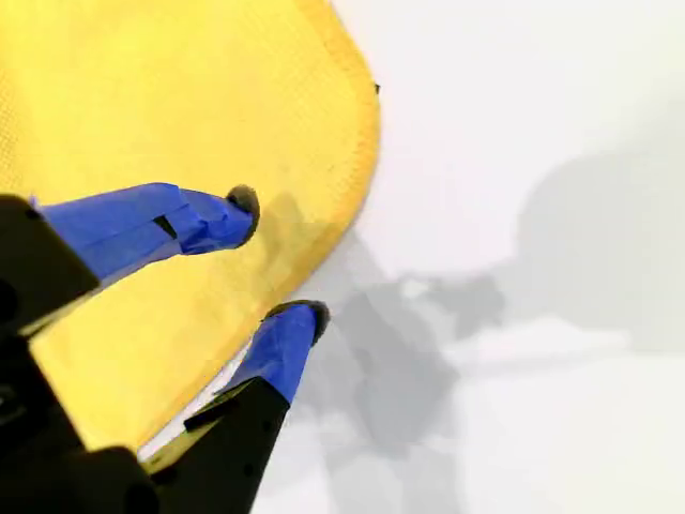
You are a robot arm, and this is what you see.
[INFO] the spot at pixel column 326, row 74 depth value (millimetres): 164
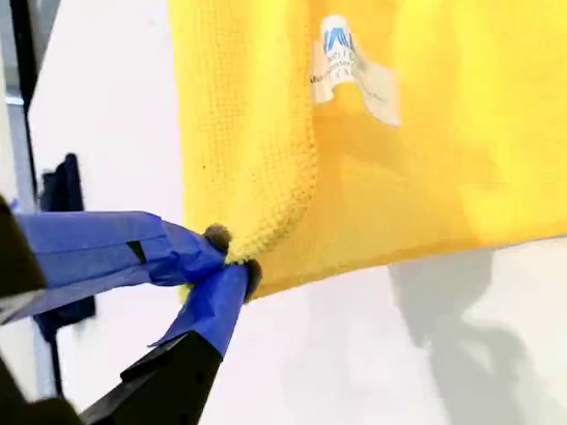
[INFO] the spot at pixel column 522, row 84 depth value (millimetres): 176
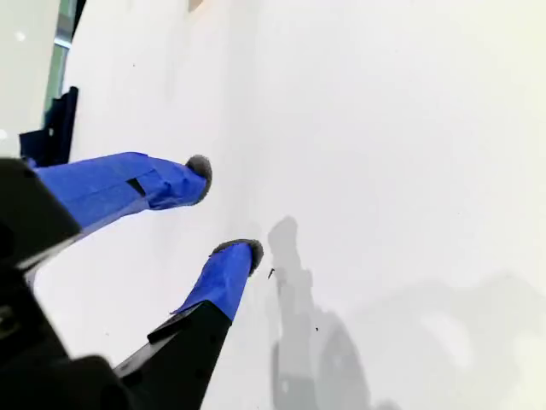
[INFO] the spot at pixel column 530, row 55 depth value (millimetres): 116
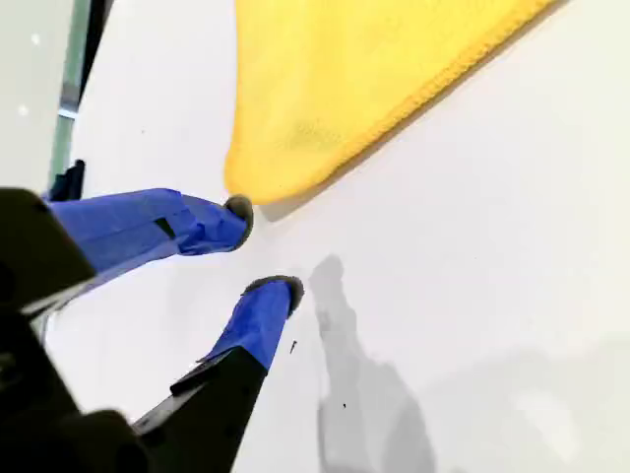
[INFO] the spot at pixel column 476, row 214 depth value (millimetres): 131
